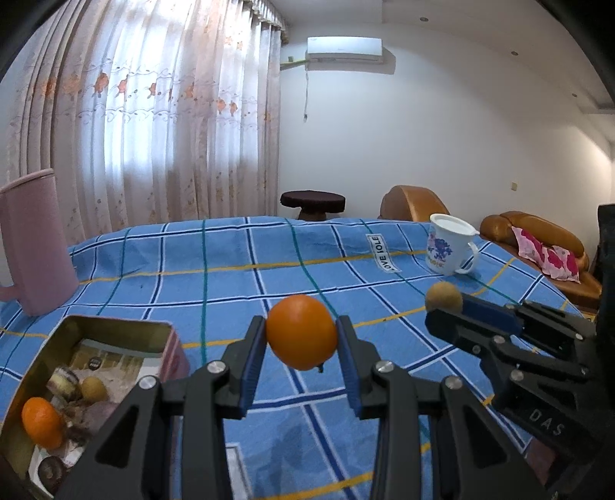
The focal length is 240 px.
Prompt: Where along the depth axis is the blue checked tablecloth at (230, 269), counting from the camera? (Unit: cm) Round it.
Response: Roughly 36 cm.

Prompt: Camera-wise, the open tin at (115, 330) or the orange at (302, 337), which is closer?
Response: The orange.

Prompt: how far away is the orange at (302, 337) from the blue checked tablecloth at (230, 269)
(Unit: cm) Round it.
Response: Roughly 28 cm.

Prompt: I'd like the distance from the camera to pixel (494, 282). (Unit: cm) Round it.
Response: Roughly 33 cm.

